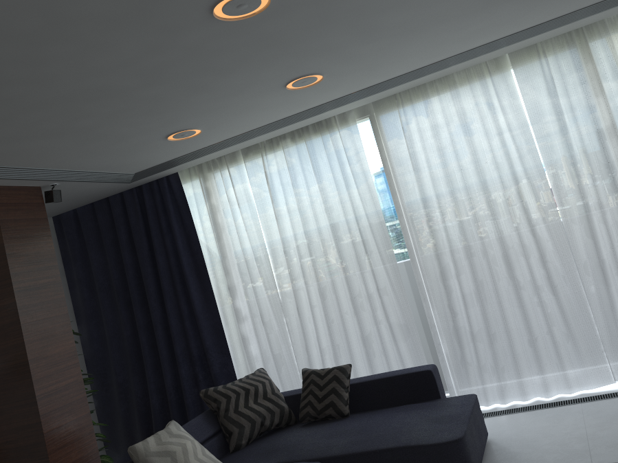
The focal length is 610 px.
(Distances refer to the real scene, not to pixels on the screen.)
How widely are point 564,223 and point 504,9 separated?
1.77m

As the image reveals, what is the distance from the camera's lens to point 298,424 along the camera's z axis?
460 cm

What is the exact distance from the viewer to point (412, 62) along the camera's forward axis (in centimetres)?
405

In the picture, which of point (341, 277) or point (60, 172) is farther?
point (341, 277)

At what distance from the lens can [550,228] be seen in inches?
178

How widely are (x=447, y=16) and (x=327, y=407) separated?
2.74 meters

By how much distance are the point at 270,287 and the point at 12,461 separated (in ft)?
7.62

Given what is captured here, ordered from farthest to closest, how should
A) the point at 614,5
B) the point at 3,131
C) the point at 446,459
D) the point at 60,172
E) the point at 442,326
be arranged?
the point at 442,326 > the point at 60,172 > the point at 614,5 > the point at 446,459 > the point at 3,131

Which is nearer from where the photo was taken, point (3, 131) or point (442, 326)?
point (3, 131)

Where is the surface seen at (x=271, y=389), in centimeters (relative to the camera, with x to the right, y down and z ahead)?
(-28, 117, 462)

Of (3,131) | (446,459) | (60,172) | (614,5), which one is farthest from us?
(60,172)

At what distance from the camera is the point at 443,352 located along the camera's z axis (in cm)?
500

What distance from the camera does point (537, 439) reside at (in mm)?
3910

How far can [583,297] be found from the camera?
4485 millimetres

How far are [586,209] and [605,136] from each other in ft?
1.78

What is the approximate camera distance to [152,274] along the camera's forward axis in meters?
5.79

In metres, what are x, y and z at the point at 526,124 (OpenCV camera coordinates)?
(1.64, -0.81, 4.55)

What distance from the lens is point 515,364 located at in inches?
184

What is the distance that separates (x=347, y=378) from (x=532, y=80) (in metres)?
2.61

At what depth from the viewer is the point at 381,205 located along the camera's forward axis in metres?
5.15

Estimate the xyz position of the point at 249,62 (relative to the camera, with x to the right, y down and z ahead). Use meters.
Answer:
(-0.32, -0.91, 3.20)

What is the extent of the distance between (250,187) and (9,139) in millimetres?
2376

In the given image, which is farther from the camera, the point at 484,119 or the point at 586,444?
the point at 484,119
